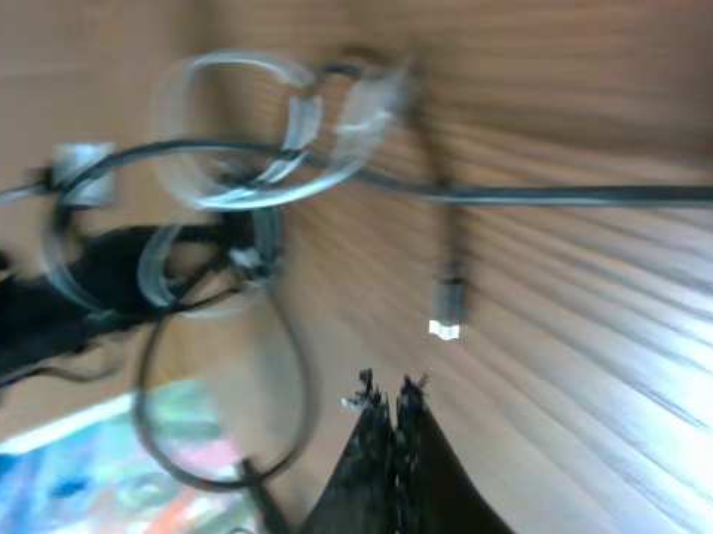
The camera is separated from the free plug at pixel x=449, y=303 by 183 mm.
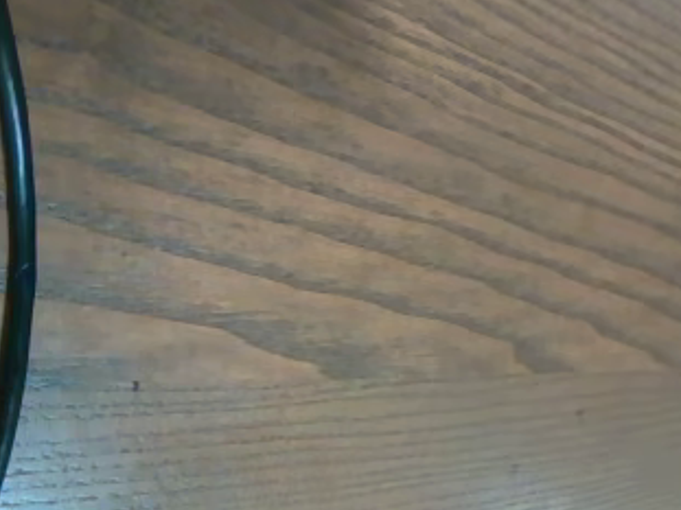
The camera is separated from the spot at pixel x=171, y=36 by 155 mm.
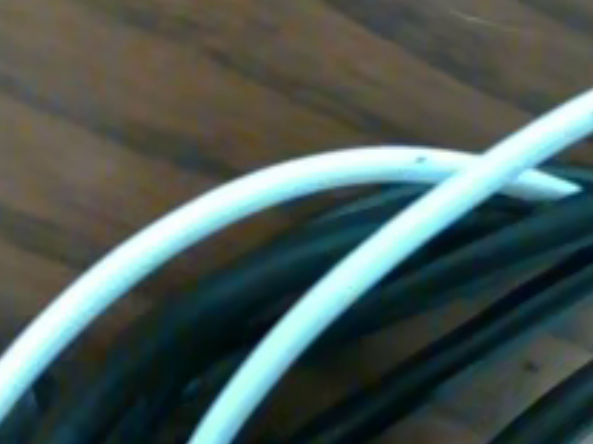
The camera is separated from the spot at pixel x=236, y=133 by 87 mm.
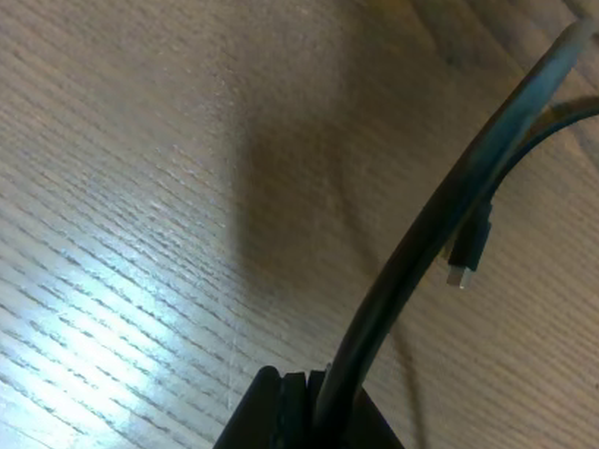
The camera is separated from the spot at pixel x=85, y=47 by 153 mm.
